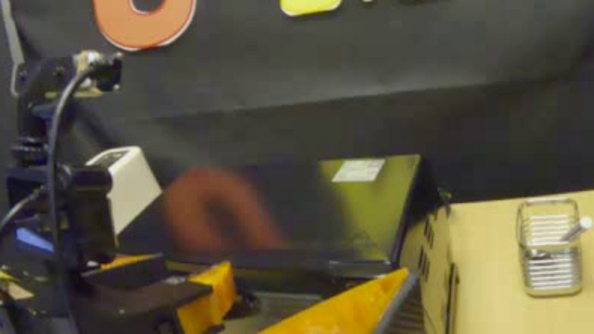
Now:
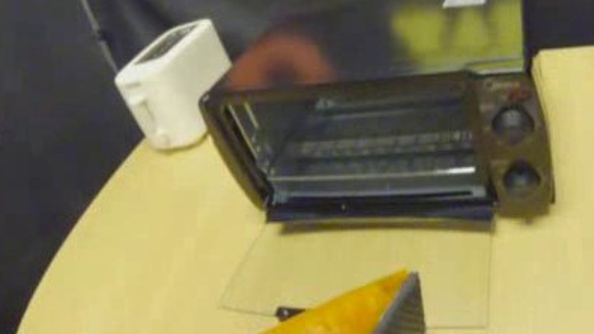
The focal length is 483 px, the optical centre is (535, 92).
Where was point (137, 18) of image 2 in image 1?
[82, 135]
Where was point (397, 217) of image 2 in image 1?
out of view
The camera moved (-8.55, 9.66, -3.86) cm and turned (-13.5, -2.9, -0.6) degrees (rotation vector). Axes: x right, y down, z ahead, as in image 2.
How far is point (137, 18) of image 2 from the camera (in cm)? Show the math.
Match in image 1: (82, 135)
Lens distortion: too large to triangulate
Depth ≈ 71.7 cm
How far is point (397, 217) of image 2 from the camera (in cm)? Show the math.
Match in image 1: out of view, so can't triangulate
Depth ≈ 48.6 cm
